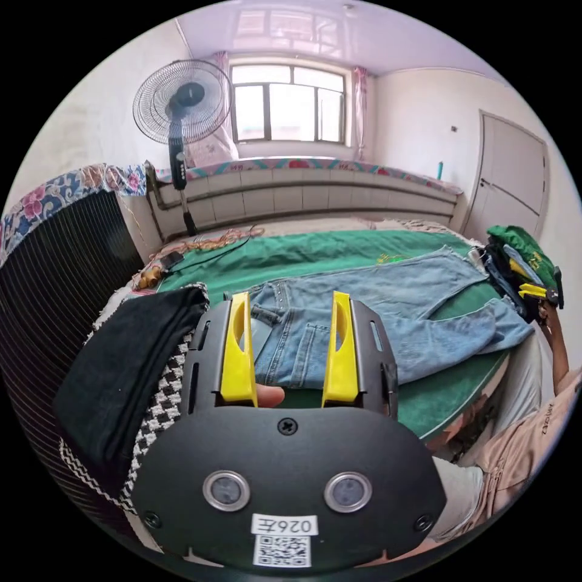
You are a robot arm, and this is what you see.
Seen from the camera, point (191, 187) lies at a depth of one hundred fifty-one centimetres.
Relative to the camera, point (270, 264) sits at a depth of ninety-seven centimetres.
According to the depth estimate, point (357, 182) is two hundred one centimetres from the camera.
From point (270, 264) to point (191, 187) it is one hundred fifty-eight centimetres.
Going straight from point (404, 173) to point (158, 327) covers three hundred thirty-eight centimetres.
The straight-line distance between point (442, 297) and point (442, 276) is twenty-two centimetres.
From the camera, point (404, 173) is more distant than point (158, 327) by one hundred fifty-four centimetres.
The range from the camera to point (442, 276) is eighty-two centimetres.
